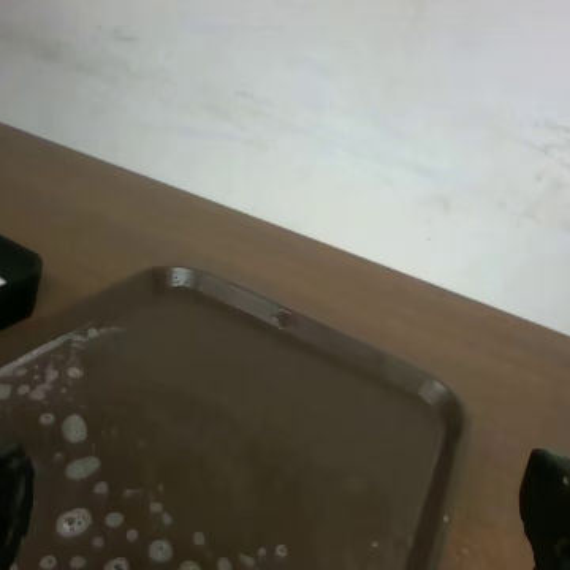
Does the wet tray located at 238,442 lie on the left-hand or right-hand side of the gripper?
left
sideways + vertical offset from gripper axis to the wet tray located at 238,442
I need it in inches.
left: 1.0 in, down: 6.3 in
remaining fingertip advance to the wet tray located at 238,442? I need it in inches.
7.4 in
